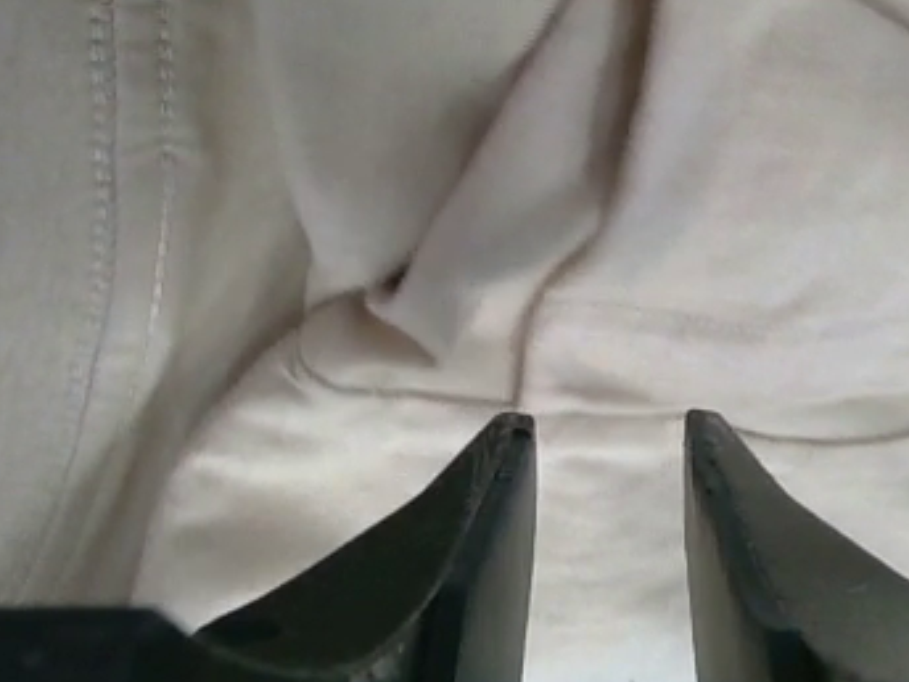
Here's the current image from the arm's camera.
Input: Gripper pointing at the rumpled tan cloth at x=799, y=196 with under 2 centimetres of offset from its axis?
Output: No
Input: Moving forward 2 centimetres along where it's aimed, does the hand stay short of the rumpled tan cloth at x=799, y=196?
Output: Yes
